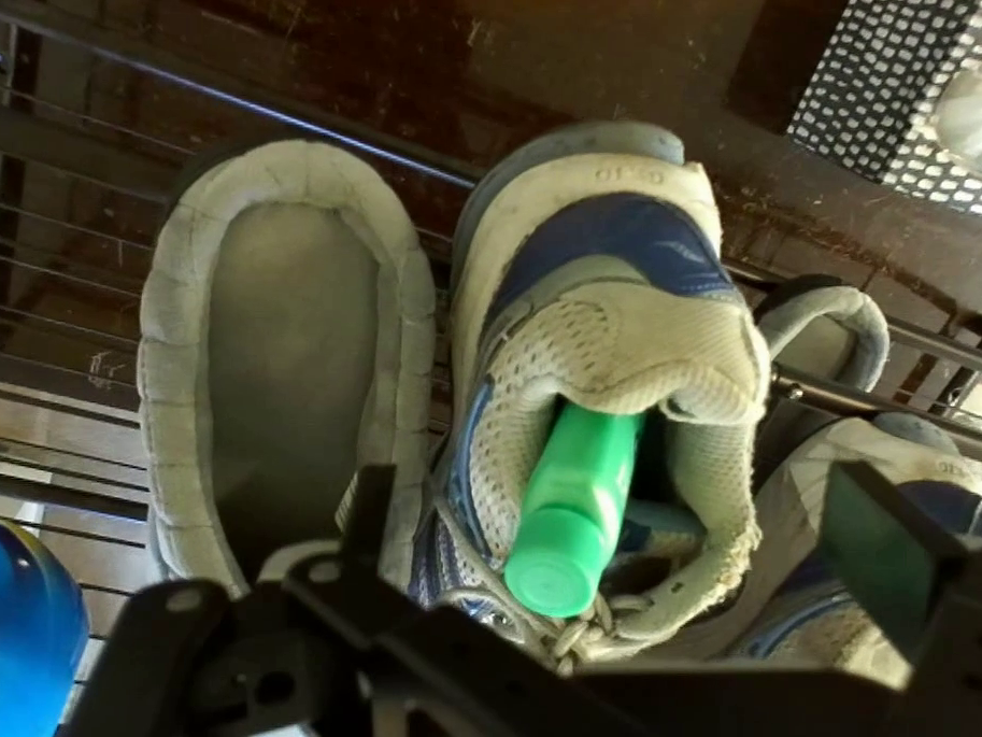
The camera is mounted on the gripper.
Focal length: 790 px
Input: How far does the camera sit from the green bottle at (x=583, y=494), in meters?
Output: 0.194 m
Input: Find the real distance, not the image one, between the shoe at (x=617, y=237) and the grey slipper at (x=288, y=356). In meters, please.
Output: 0.113 m
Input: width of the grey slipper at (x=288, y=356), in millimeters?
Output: 87 mm
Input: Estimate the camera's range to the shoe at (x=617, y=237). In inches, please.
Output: 8.1 in
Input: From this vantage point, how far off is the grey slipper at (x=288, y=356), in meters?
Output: 0.255 m
